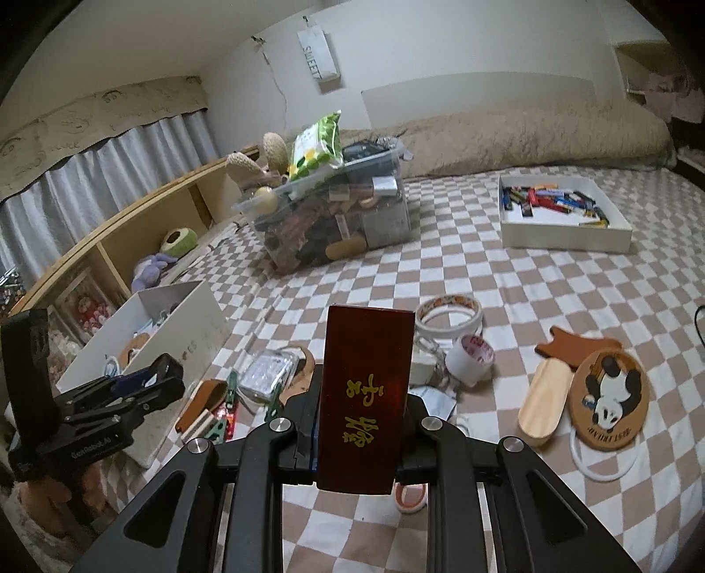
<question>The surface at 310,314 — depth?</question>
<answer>That's 44.9 cm.</answer>
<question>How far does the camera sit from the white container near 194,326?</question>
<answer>Maybe 38.2 cm.</answer>
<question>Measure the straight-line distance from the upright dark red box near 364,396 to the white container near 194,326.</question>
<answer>About 40.5 cm apart.</answer>
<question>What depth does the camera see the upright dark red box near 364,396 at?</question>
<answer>7.2 cm or so.</answer>
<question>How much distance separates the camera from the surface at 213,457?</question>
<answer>I'd say 6.3 cm.</answer>
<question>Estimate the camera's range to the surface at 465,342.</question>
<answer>It's 25.4 cm away.</answer>
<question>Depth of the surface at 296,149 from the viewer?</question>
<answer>The surface at 296,149 sits about 48.9 cm away.</answer>
